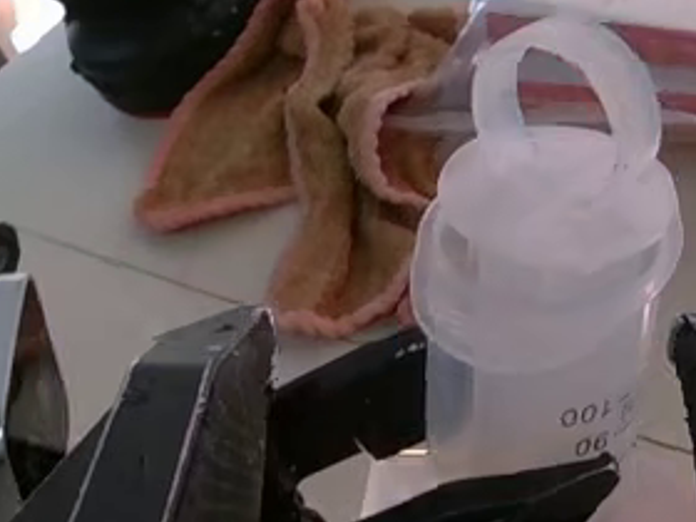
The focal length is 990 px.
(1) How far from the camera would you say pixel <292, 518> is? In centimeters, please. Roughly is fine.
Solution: 19
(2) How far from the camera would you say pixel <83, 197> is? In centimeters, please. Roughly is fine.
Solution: 57
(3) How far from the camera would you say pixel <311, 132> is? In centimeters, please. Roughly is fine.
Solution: 50
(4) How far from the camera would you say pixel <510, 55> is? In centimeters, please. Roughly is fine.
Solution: 14
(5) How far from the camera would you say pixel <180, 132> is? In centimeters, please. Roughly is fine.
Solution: 57
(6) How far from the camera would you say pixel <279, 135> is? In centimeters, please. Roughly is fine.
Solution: 53
